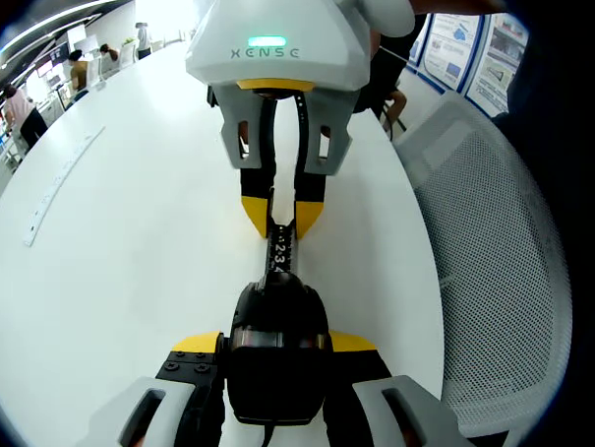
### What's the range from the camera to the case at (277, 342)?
About 6.9 centimetres

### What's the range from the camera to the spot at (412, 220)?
About 22.8 centimetres

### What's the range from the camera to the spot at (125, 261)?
About 14.8 centimetres

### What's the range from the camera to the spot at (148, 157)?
About 22.6 centimetres

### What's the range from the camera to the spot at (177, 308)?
About 13.9 centimetres

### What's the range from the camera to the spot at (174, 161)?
About 22.4 centimetres

